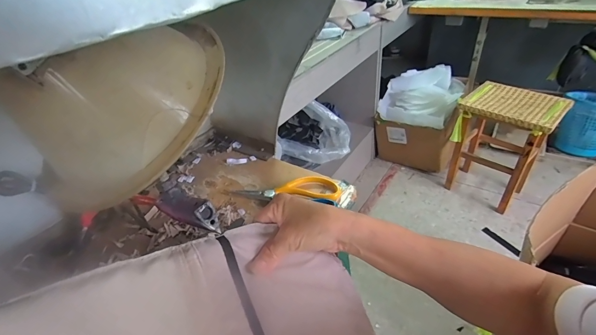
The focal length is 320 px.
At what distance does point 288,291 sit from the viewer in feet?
1.072

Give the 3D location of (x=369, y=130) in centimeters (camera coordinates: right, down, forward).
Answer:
(41.1, -21.0, 182.2)

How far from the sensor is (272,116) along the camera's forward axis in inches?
22.61

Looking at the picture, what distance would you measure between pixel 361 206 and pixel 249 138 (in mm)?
1098

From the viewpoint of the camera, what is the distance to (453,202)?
158.0 cm

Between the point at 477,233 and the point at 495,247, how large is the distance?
0.280ft

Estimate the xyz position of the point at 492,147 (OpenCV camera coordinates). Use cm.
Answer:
(110.4, -11.1, 179.8)

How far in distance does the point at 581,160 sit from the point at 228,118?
1.972 meters

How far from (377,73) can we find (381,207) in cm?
67.6

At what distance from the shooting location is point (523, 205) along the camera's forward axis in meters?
1.529

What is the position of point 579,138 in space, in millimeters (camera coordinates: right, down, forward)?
(1486, -152, 1674)

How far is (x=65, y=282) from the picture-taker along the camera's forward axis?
0.282 metres

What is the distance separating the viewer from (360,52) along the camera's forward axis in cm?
138.2

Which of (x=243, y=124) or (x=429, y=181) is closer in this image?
(x=243, y=124)

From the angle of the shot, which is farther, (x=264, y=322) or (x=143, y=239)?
(x=143, y=239)

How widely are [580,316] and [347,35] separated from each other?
1238 mm

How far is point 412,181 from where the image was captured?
68.52 inches

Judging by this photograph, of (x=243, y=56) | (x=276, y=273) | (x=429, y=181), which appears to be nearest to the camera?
(x=276, y=273)

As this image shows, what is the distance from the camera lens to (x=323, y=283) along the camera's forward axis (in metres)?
0.340

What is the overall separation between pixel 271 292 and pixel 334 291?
6.8cm

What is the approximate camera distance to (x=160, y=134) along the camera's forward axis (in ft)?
0.850

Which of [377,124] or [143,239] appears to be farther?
[377,124]

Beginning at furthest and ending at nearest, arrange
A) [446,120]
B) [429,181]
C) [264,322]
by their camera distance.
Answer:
[429,181] → [446,120] → [264,322]
